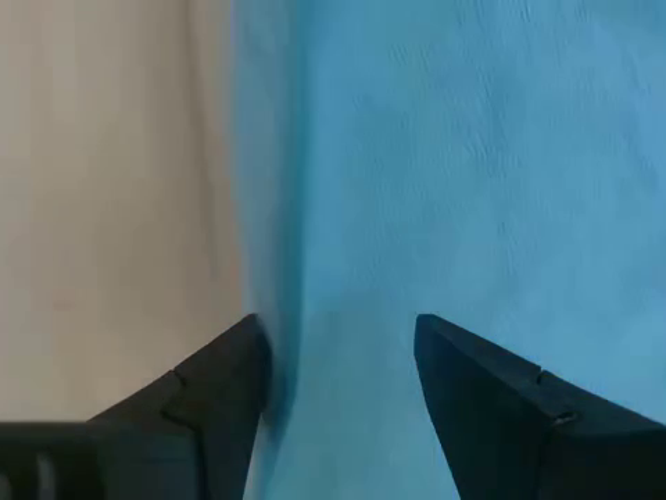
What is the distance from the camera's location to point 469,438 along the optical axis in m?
0.082

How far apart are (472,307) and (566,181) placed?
55mm

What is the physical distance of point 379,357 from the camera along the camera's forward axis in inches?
6.07

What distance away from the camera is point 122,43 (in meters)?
0.126

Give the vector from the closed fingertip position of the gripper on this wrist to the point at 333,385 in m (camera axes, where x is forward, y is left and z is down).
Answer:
(0.042, 0.002, 0.026)

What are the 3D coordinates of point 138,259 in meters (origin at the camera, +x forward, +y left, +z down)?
(0.134, 0.060, 0.003)

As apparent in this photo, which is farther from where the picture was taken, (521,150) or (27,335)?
(521,150)

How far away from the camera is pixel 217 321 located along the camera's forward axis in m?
0.142

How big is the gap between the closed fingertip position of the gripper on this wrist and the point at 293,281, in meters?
0.039

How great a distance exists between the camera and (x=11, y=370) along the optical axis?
0.425 feet

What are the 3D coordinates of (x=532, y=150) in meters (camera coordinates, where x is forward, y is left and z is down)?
(0.158, -0.067, -0.034)

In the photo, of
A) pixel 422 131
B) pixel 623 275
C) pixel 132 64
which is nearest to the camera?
pixel 132 64

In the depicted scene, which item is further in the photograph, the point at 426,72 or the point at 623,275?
the point at 623,275

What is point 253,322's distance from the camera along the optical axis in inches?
3.81

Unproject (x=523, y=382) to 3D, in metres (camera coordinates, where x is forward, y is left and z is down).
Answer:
(0.072, -0.030, 0.021)

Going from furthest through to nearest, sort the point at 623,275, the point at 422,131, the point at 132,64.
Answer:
the point at 623,275, the point at 422,131, the point at 132,64

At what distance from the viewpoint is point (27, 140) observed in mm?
123

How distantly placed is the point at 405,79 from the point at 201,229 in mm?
80

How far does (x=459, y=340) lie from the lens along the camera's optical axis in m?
0.090

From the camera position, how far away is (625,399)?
0.589ft

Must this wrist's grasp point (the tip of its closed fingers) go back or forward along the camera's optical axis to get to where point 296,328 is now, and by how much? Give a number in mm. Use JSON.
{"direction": "forward", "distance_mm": 37}

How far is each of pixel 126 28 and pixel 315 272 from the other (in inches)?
3.62

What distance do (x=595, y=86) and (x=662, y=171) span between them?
41mm

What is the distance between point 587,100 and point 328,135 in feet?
0.300

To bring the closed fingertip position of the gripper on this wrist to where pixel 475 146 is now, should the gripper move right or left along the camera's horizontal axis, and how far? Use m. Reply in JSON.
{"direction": "right", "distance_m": 0.045}

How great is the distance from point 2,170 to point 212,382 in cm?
10.4
